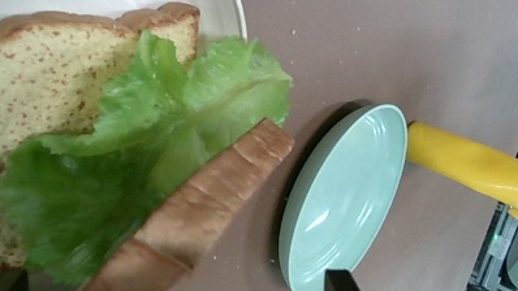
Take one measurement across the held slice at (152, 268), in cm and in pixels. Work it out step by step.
Actual size ~ 2.0 cm
Edges: (123, 245), (178, 289)
Apparent size = sqrt((178 - 123)**2 + (289 - 245)**2) = 70 px
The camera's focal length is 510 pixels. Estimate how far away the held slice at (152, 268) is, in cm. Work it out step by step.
Depth = focal length * actual size / apparent size = 510 * 2.0 / 70 = 14.6 cm
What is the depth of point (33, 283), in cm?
23.9
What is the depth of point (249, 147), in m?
0.188
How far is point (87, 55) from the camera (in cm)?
21.8
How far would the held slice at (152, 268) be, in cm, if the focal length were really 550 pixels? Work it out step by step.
Depth = focal length * actual size / apparent size = 550 * 2.0 / 70 = 15.7 cm
